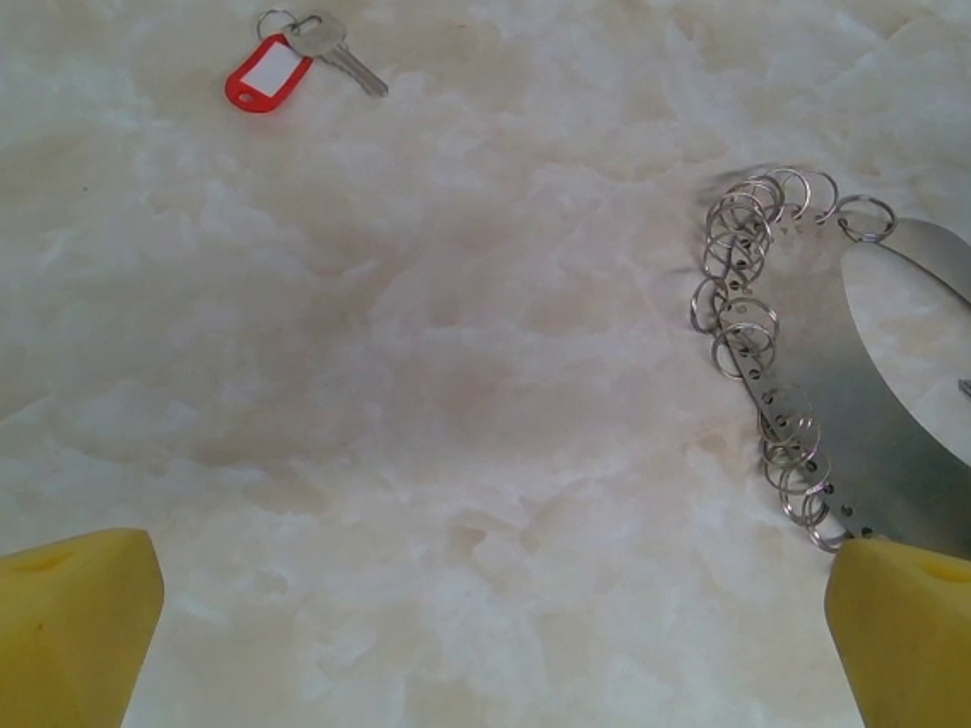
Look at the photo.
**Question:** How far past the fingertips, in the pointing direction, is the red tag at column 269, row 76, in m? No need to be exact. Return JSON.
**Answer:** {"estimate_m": 0.23}

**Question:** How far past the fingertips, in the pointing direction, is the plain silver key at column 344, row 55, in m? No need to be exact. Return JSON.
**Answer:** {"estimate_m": 0.24}

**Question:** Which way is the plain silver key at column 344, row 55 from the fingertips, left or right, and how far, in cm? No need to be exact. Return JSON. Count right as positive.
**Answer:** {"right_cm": -7}

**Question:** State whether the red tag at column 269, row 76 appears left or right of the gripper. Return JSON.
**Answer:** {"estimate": "left"}

